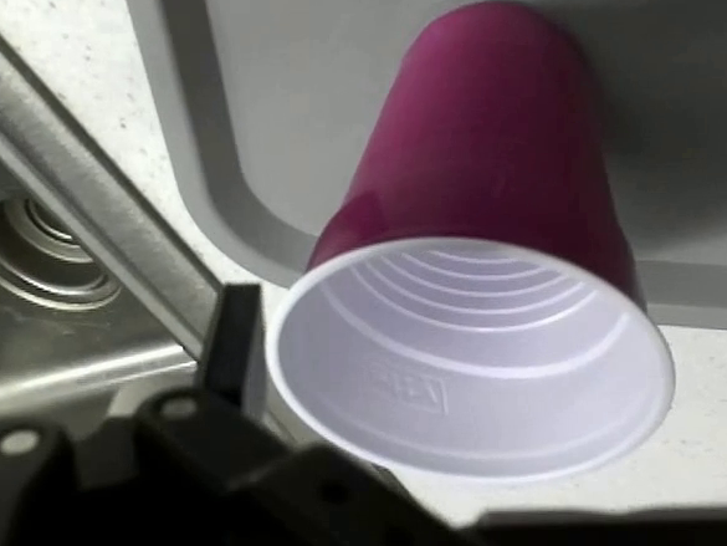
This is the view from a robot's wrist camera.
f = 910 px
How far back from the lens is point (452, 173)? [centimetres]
approximately 20.3 centimetres
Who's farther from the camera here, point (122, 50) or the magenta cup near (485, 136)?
point (122, 50)
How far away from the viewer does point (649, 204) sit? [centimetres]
approximately 32.0 centimetres
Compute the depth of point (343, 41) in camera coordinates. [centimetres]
approximately 28.9 centimetres
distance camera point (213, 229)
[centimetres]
approximately 34.5 centimetres
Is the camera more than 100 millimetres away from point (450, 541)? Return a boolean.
false
